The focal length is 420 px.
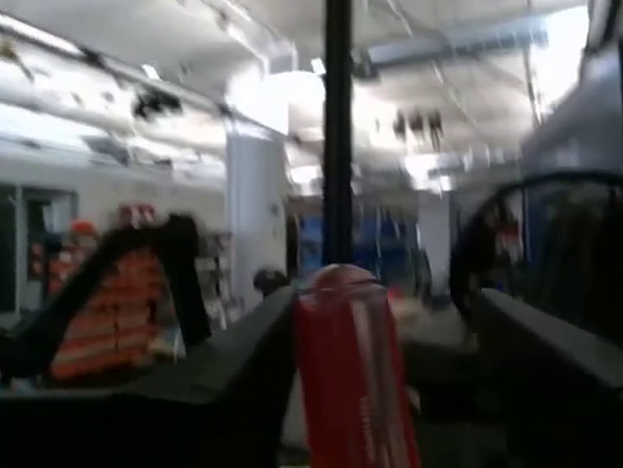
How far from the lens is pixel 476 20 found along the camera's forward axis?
309.7 cm

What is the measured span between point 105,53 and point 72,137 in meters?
1.23

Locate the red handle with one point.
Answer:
[347, 358]

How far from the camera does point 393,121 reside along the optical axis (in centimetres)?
428.5

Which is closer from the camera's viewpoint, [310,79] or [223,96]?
[310,79]

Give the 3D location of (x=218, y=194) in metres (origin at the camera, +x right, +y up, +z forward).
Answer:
(-1.109, 0.478, 5.218)

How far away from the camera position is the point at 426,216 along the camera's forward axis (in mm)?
4105

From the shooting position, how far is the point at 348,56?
2.163 ft

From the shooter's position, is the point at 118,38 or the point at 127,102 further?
the point at 127,102

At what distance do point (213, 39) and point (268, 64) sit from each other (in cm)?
48.8

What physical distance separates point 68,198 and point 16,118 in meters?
0.89

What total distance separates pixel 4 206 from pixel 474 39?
450.9cm

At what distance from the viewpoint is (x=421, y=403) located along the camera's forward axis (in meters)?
0.22

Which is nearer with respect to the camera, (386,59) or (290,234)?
(386,59)

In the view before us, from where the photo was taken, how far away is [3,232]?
4211 millimetres

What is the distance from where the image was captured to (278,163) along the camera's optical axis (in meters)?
4.27

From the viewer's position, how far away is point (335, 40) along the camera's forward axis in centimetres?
65.6

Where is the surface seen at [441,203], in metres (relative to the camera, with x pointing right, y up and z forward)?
(1.322, 0.307, 4.133)
